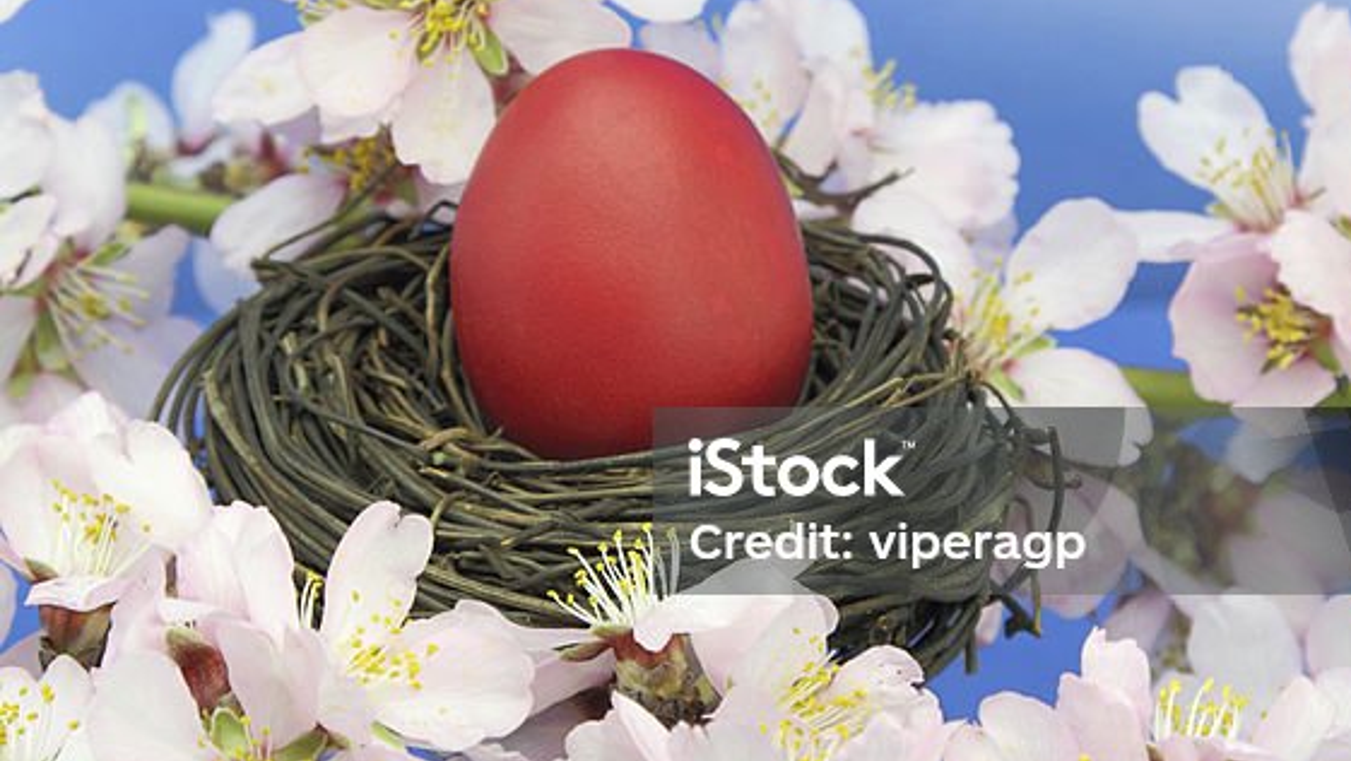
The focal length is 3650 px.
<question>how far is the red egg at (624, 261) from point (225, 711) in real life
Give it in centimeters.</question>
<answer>approx 12.0 cm</answer>
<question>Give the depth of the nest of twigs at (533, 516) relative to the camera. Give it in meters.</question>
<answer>0.479 m from the camera.</answer>
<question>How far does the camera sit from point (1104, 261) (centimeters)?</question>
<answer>Looks like 55.9 cm.</answer>
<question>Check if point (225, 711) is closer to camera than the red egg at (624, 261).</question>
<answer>Yes</answer>
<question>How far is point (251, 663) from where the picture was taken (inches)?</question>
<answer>That's 15.3 in.</answer>
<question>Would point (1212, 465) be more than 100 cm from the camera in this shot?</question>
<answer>No</answer>
